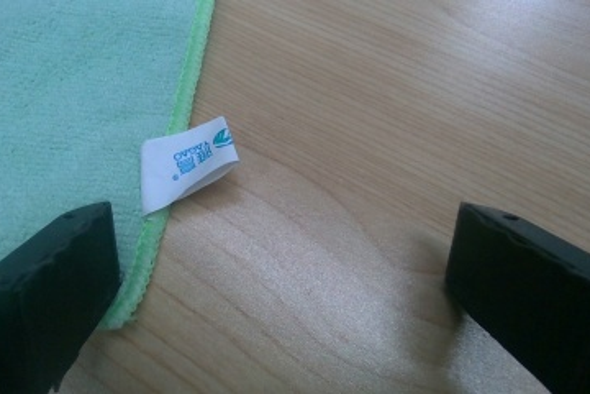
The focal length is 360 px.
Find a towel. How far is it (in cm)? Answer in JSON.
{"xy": [46, 82], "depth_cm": 12.9}
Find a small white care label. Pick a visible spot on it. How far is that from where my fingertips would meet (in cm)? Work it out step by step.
Where the fingertips would meet: at (278, 217), depth ~ 11.2 cm
Small white care label: at (189, 158), depth ~ 10.5 cm
Ahead = object depth - fingertip depth = 10.5 - 11.2 = -0.7 cm
Right of the fingertips ~ -2.7 cm
Down from the fingertips ~ -1.8 cm
Total distance = sqrt(ahead**2 + right**2 + down**2) = sqrt((-0.7)**2 + (-2.7)**2 + (-1.8)**2) = 3.3 cm
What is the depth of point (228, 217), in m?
0.106
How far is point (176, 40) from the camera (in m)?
0.137
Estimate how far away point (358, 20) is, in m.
0.141
